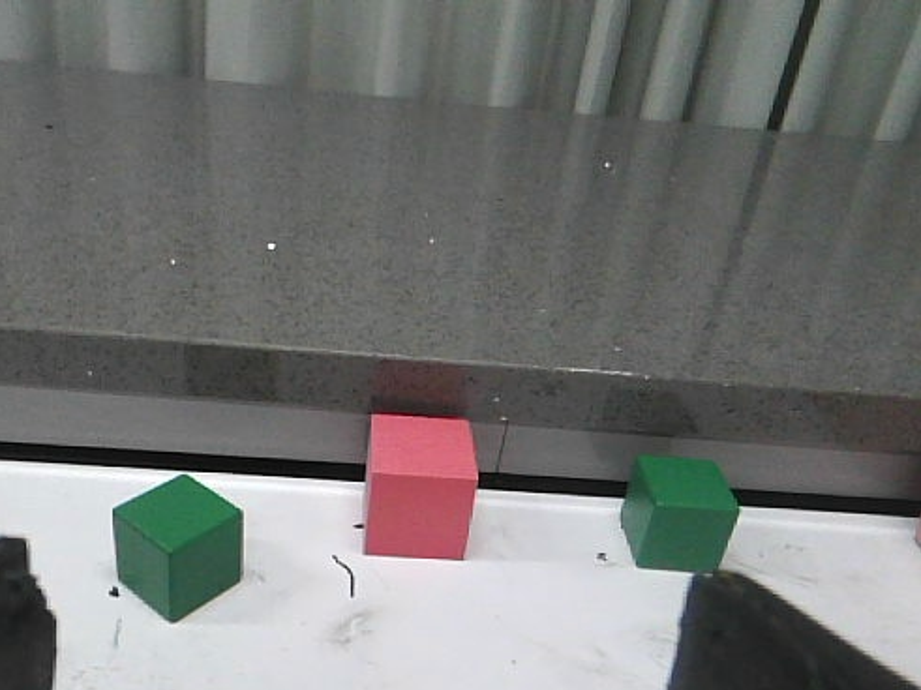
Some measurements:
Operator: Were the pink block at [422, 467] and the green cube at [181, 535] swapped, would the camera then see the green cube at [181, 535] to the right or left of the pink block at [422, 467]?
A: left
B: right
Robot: B
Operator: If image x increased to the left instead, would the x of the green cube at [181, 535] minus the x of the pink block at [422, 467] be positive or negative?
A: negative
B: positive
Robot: B
